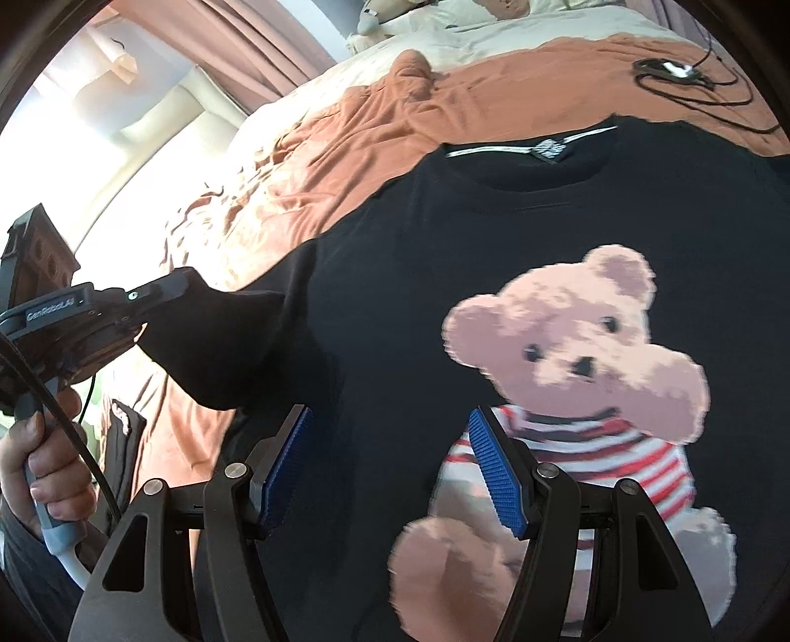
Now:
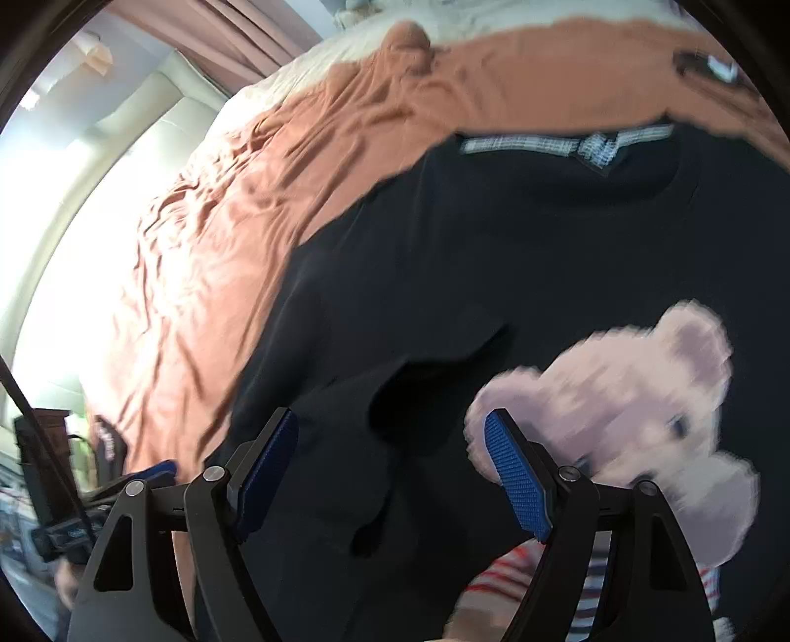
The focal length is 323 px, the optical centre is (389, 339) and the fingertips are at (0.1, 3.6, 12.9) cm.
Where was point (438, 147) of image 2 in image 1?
[430, 155]
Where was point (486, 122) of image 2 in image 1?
[467, 136]
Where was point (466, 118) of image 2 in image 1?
[453, 134]
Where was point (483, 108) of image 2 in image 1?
[466, 126]
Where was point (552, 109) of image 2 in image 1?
[519, 122]
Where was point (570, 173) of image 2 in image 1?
[527, 164]
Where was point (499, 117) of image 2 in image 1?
[478, 131]
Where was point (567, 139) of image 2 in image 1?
[527, 142]
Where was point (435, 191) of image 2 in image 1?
[427, 186]
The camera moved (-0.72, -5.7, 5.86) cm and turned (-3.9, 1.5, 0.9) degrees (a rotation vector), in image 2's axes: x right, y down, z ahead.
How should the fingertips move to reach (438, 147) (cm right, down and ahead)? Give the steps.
Match in image 1: (430, 155)
Lens distortion: too large to triangulate
Depth by eye ≈ 22.6 cm
Right of the camera ≈ 4.0 cm
Down from the camera ≈ -15.6 cm
Offset = (right, down, depth) - fingertips = (4.0, -15.6, 22.6) - (0.1, 3.6, 12.9) = (3.9, -19.2, 9.7) cm
Between the fingers? no
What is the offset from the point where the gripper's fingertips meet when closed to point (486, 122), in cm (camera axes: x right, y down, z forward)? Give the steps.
Match in image 1: (467, 136)
Lens distortion: too large to triangulate
Depth by eye ≈ 21.4 cm
Right of the camera ≈ 8.0 cm
Down from the camera ≈ -18.1 cm
Offset = (right, down, depth) - fingertips = (8.0, -18.1, 21.4) - (0.1, 3.6, 12.9) = (7.9, -21.7, 8.5) cm
Between the fingers? no
